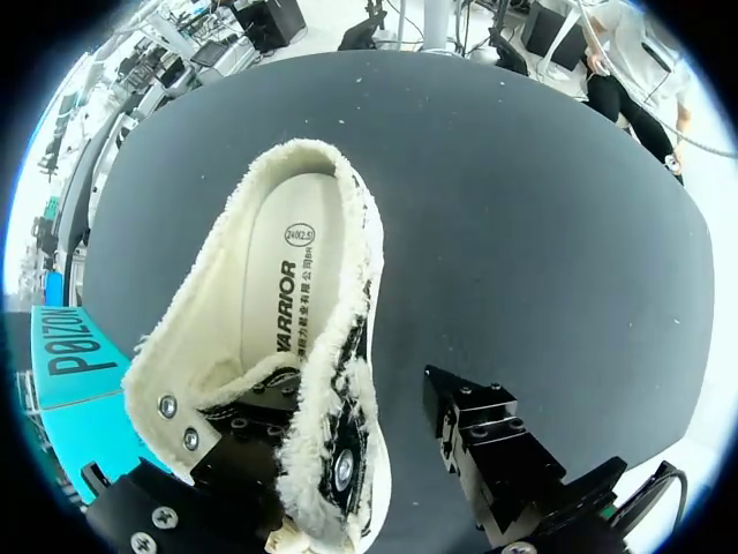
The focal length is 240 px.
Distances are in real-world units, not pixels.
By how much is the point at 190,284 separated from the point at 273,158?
6.9cm

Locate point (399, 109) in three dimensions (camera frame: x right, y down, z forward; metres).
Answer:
(0.017, -0.127, 0.143)

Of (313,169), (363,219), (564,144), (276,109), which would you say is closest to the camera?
(363,219)

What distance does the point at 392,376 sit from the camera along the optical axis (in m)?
0.13

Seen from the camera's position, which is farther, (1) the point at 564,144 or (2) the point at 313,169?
(1) the point at 564,144

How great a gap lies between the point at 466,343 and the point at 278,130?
0.662 ft

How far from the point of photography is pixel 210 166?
6.31 inches

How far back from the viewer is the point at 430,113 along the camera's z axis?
5.54 inches

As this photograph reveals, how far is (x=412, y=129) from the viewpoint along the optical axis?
0.14m

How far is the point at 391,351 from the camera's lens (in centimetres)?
13.2

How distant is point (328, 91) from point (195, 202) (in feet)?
0.48

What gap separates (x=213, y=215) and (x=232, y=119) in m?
0.11

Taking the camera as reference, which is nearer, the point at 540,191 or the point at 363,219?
the point at 363,219

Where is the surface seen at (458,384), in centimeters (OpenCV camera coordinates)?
(3.4, 4.2, 9.1)

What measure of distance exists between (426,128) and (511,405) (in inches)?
6.54

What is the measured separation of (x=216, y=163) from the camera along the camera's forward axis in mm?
160

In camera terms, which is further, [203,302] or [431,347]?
[431,347]

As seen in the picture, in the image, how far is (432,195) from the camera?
13.6 cm

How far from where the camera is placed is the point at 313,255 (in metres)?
0.11

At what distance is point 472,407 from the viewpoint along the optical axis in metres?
0.07

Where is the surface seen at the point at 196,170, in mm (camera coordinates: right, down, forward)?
(-168, -106, 163)

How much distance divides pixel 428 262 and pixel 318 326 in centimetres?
6.8

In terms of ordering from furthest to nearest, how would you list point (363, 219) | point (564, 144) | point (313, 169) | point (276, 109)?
point (276, 109) → point (564, 144) → point (313, 169) → point (363, 219)
